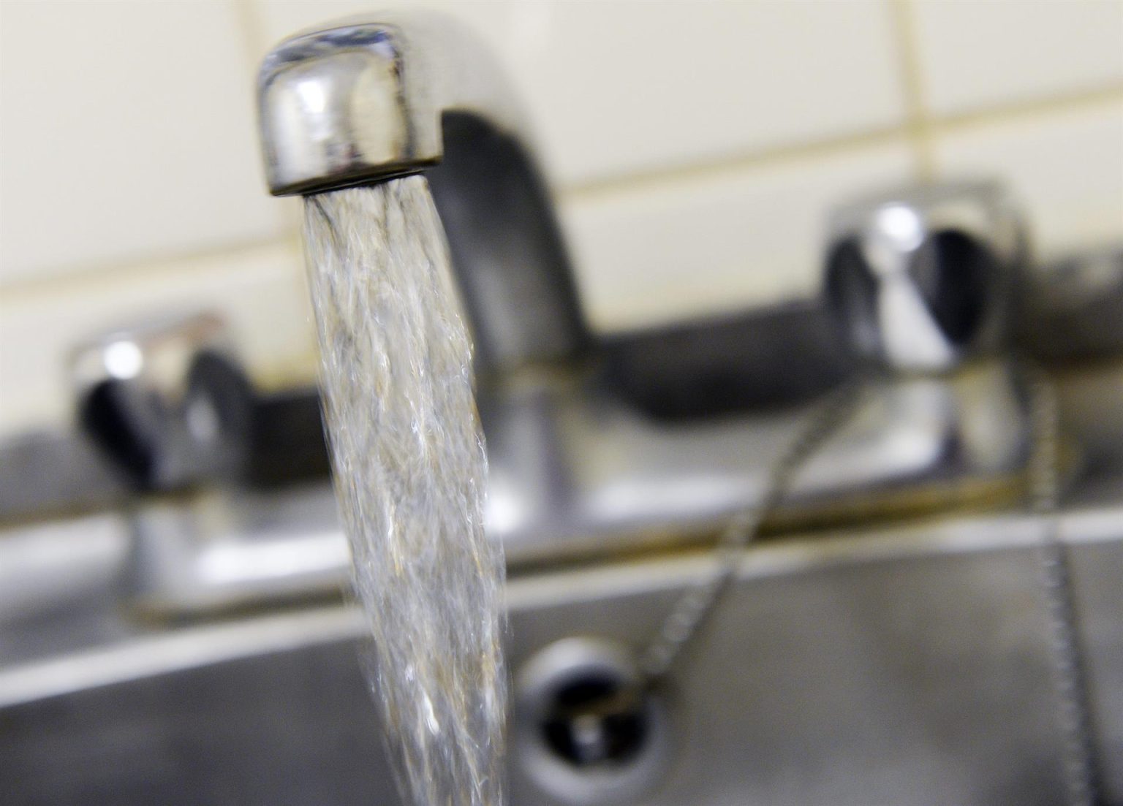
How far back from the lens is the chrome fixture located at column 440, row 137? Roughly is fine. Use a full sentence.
The chrome fixture located at column 440, row 137 appears at a camera distance of 34 cm.
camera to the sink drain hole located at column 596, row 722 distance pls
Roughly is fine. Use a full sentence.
The depth of the sink drain hole located at column 596, row 722 is 43 cm.
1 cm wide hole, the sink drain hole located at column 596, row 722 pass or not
no
